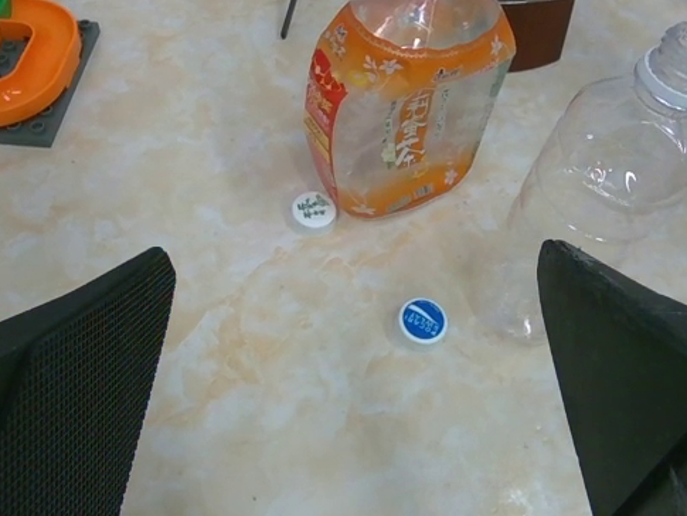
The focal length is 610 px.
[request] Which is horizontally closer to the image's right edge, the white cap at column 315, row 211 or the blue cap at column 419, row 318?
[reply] The blue cap
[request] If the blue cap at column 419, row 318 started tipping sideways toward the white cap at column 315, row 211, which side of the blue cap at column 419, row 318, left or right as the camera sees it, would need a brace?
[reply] Left
